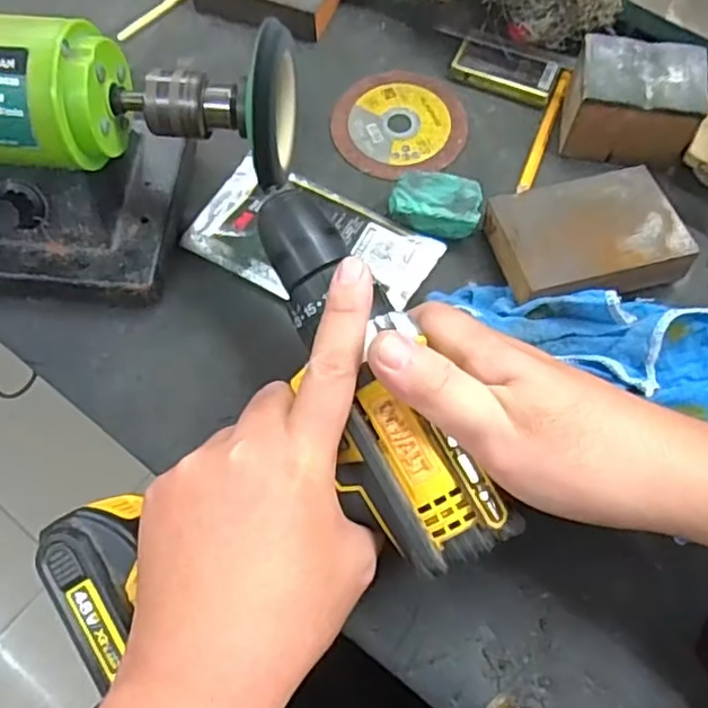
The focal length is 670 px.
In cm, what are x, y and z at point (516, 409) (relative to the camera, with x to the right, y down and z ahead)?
(6.6, 2.3, 27.1)

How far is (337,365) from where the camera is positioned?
0.932 feet

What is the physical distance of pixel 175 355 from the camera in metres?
0.395

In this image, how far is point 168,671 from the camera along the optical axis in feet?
0.834

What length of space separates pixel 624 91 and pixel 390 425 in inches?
9.95

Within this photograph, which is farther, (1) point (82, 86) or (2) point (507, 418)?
(1) point (82, 86)

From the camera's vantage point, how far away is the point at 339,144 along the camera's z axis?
0.447 m

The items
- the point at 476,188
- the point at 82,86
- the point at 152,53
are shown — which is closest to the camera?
the point at 82,86

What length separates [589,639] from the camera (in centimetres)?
33.2

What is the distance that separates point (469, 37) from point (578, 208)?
163 millimetres

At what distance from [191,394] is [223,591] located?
0.500 feet

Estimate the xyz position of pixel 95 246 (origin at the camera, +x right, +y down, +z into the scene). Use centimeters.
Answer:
(-14.9, -6.2, 38.8)

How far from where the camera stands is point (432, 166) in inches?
17.39

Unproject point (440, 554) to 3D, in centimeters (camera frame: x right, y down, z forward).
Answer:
(3.8, 8.7, 29.3)

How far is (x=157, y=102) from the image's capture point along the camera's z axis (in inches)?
13.02

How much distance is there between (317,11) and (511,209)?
20.9 centimetres

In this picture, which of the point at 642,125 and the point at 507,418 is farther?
the point at 642,125

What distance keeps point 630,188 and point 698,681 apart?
0.266m

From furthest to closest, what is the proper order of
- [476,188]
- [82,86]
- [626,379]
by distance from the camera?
[476,188]
[626,379]
[82,86]

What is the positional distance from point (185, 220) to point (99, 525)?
0.637 feet

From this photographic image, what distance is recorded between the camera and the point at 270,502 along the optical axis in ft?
0.876

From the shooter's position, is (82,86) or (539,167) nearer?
(82,86)

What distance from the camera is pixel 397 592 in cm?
33.8
